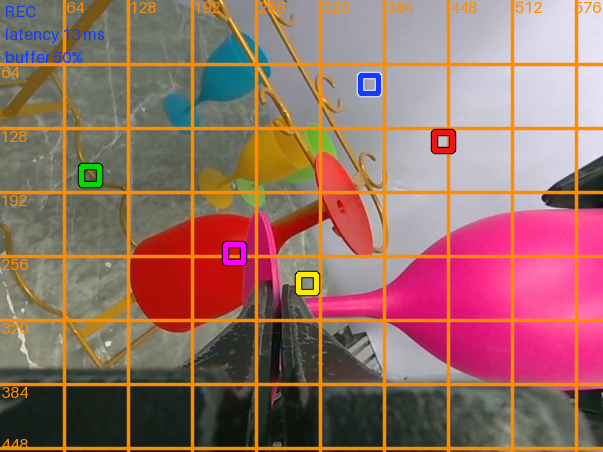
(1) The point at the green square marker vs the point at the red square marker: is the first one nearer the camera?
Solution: Yes
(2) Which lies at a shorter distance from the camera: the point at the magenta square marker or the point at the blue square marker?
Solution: The point at the magenta square marker
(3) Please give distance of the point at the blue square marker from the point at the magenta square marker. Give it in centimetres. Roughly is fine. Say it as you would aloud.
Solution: Sixty-seven centimetres
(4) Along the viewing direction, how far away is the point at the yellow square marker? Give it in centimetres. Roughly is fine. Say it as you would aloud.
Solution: Eighty-three centimetres
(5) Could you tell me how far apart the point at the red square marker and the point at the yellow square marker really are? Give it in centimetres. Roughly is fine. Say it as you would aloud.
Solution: Thirty-six centimetres
